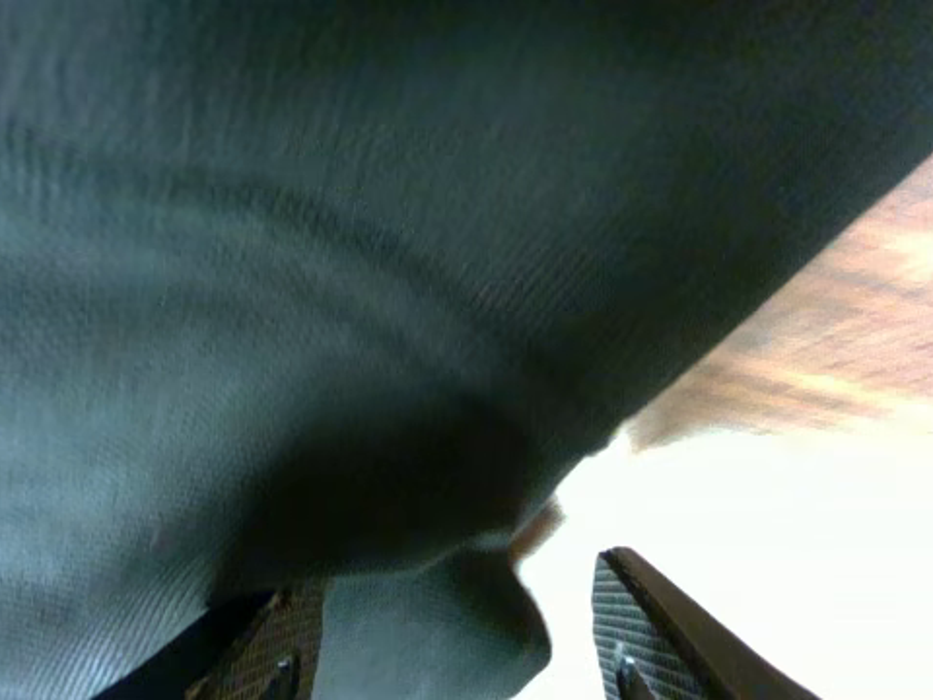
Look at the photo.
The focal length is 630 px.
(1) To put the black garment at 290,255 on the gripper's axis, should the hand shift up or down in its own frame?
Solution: You'd move up.
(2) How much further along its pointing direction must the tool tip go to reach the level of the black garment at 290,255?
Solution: Around 1.2 cm forward.
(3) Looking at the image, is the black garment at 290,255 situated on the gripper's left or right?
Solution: left
